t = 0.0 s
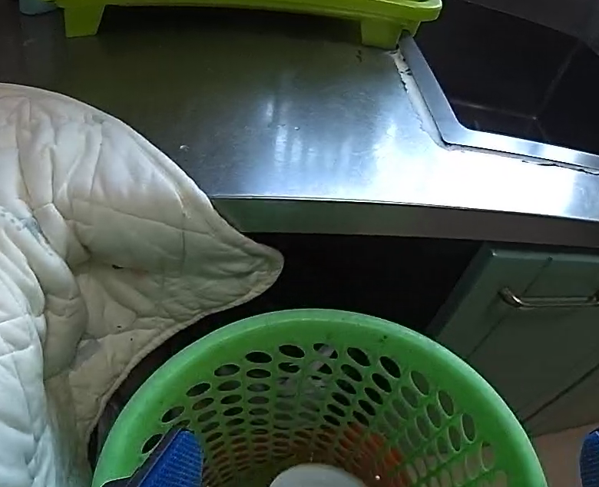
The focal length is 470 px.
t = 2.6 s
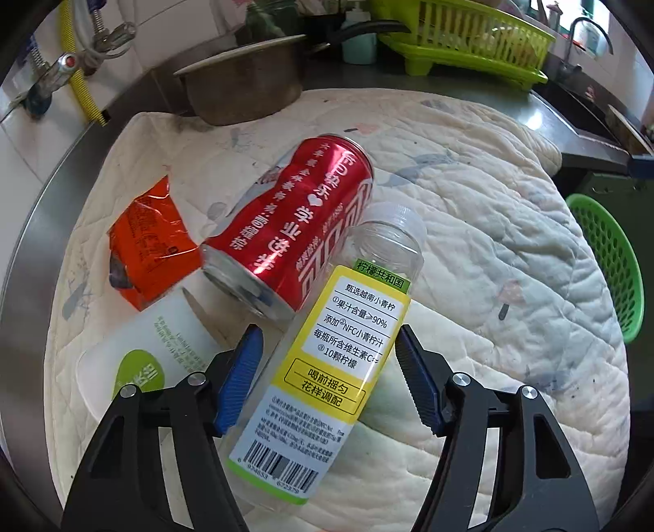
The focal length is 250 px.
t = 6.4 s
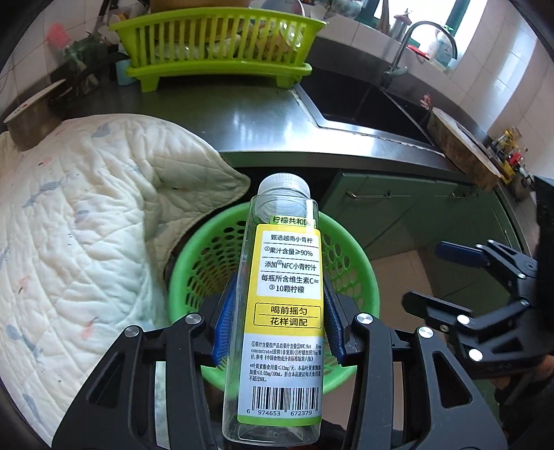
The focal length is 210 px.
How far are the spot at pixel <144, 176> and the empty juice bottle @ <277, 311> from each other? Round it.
About 23cm.
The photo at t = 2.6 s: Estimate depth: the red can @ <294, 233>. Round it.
Approximately 11cm.
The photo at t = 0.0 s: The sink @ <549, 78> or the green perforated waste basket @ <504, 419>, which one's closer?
Looks like the green perforated waste basket.
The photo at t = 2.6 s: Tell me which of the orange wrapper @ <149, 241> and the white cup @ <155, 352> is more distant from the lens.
The farther one is the orange wrapper.
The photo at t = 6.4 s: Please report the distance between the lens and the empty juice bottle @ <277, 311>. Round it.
The empty juice bottle @ <277, 311> sits about 9cm away.
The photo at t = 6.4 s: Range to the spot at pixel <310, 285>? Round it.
It's about 9cm away.
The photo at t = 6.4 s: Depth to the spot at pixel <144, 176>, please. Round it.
22cm or so.
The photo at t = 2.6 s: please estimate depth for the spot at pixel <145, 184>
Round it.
It's about 23cm away.
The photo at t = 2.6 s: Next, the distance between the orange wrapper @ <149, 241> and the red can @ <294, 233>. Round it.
The distance is about 13cm.
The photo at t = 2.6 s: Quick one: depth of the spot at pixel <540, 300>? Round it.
It's 14cm away.
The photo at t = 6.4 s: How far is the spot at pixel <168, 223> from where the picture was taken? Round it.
34cm or so.
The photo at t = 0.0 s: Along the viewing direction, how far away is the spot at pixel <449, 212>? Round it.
I'd say 31cm.
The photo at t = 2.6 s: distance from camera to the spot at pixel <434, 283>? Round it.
Estimated at 15cm.
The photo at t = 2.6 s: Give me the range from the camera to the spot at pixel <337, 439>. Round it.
The spot at pixel <337, 439> sits about 7cm away.
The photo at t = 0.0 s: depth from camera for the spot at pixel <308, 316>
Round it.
30cm.
